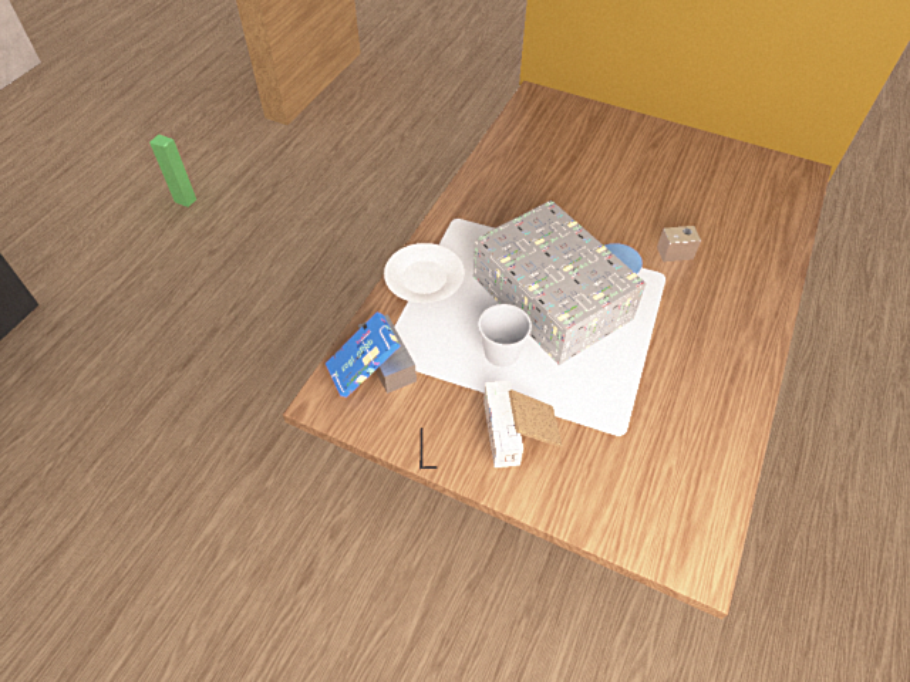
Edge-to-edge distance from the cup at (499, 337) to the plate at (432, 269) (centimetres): 11 centimetres
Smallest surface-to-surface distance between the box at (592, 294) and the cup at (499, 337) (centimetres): 2 centimetres
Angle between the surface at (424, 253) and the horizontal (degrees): 22 deg
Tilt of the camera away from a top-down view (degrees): 36 deg
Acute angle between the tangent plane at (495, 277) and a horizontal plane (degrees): 90 deg
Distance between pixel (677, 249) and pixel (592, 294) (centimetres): 27 centimetres
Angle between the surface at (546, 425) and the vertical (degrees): 50 deg
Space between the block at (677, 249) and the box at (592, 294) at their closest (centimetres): 15 centimetres
